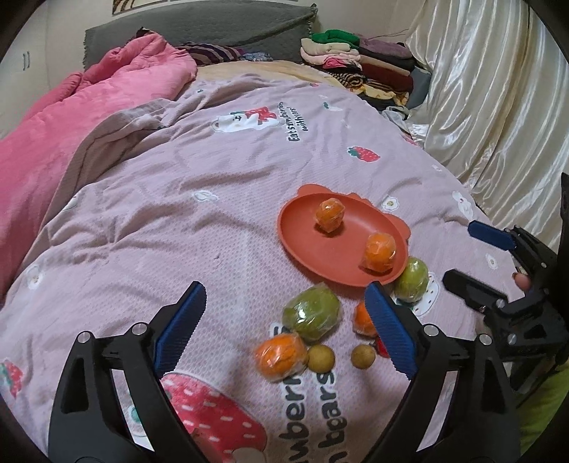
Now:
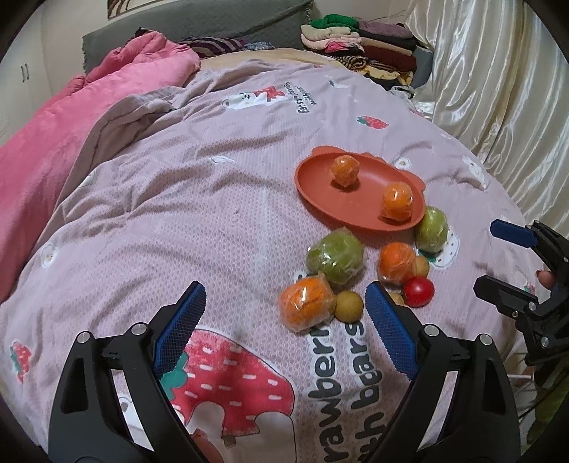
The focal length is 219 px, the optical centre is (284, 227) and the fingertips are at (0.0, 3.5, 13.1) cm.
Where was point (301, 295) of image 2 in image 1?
[274, 354]
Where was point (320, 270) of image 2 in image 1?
[295, 328]
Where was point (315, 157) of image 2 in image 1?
[301, 198]
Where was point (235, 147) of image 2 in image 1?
[220, 182]
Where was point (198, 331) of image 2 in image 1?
[180, 375]
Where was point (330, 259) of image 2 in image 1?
[305, 318]
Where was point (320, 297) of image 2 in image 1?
[293, 356]
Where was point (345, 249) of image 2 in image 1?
[320, 308]
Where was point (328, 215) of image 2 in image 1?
[308, 268]
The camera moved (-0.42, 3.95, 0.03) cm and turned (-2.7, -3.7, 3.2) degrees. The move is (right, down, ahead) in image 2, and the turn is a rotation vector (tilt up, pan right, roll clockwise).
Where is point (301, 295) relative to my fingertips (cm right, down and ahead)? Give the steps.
Match in image 1: (274, 354)
Lens distortion: too large to triangulate
Depth: about 14.6 cm
Right of the camera: about 1.2 cm
Down from the camera: about 4.7 cm
Offset = (right, down, depth) - fingertips = (1.2, 4.7, 14.6) - (0.0, 3.5, 13.1) = (1.2, 1.2, 1.5) cm
Would closing now pinch that exact spot? maybe
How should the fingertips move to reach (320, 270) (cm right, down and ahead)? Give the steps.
Match in image 1: (295, 328)
Lens distortion: too large to triangulate
Depth: about 16.7 cm
Right of the camera = (x - centre x) * depth / focal length = (320 - 284) * 16.7 / 219 = 2.7 cm
Down from the camera = (y - centre y) * depth / focal length = (270 - 227) * 16.7 / 219 = 3.3 cm
Offset = (right, down, depth) - fingertips = (2.7, 3.3, 16.7) - (0.0, 3.5, 13.1) = (2.7, -0.2, 3.6) cm
Would closing now pinch that exact spot? no
